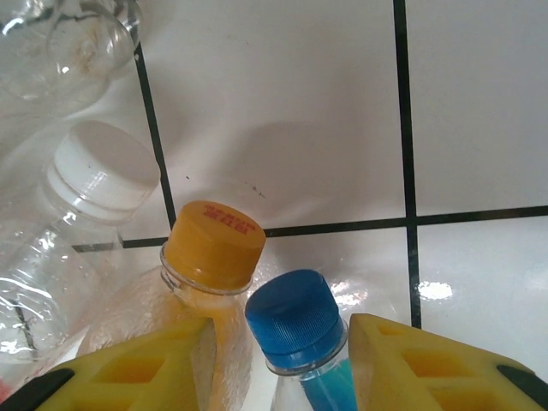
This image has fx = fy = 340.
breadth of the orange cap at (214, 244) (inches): 1.1
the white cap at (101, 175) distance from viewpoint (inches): 4.0
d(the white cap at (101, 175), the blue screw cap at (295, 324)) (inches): 2.9
